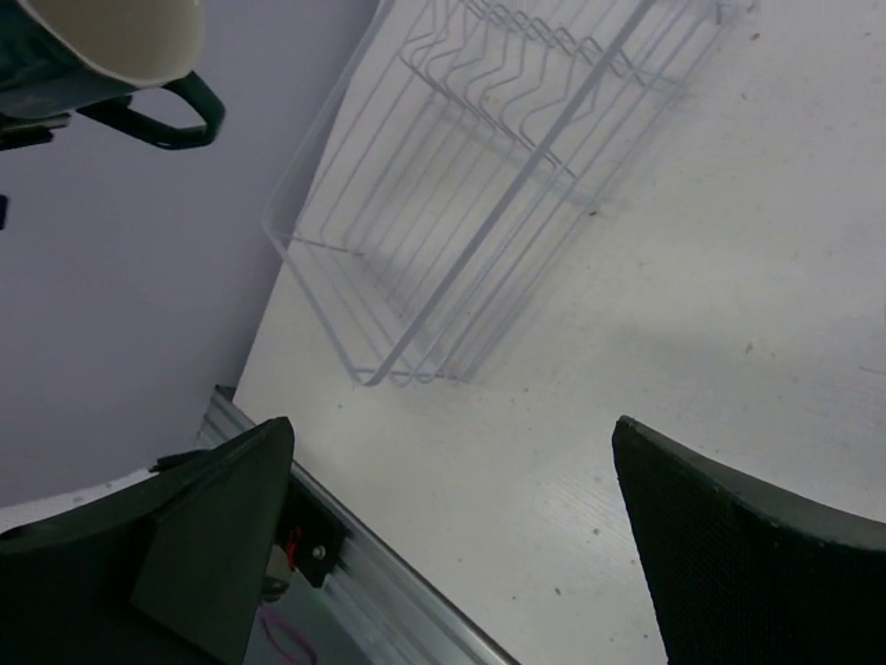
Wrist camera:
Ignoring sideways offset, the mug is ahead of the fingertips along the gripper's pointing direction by 114 mm.
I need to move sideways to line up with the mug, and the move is 130 mm to the left.
